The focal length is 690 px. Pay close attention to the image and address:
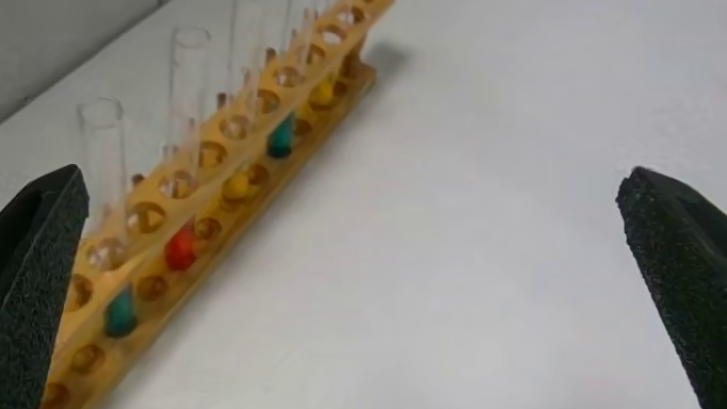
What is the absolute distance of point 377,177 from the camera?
530mm

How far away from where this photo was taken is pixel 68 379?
378mm

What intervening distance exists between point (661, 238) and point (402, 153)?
1.445 ft

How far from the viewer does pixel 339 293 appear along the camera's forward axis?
460mm

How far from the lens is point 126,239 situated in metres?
0.344

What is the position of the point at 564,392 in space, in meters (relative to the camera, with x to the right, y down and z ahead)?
(0.122, 0.116, 0.435)

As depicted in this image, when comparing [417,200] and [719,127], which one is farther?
[719,127]

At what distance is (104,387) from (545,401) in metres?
0.264

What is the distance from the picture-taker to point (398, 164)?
1.773ft

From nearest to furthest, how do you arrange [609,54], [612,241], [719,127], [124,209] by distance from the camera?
[124,209], [612,241], [719,127], [609,54]

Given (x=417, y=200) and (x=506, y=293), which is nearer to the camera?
(x=506, y=293)

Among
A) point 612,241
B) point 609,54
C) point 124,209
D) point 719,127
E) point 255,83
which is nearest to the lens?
point 124,209

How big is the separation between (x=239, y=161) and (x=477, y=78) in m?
0.285

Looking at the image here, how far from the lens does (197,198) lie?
388mm

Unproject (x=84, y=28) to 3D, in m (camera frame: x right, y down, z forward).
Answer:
(-0.233, -0.148, 0.555)

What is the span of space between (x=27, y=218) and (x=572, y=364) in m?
0.407

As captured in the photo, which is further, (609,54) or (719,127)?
(609,54)

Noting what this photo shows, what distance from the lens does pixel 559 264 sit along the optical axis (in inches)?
19.64

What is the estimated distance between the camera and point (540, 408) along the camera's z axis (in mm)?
427

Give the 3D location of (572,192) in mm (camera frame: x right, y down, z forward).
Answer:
(159, -9, 545)

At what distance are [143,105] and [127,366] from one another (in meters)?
0.233

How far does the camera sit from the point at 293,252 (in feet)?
1.558

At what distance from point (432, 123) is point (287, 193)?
14.4 centimetres
